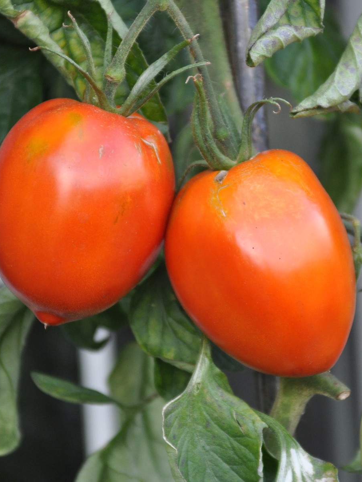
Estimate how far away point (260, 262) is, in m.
0.690
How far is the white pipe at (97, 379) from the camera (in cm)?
176.3
